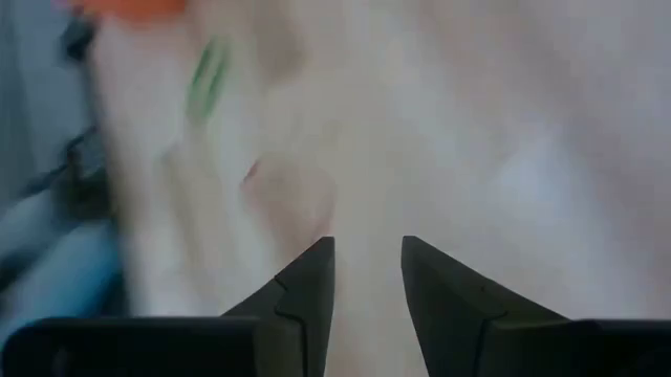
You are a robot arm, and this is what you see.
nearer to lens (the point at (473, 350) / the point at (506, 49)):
the point at (473, 350)
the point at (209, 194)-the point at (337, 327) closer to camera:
the point at (337, 327)
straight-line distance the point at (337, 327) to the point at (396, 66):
210mm
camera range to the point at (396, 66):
276mm
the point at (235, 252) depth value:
288mm
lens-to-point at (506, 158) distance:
240mm
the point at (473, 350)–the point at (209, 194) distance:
281mm
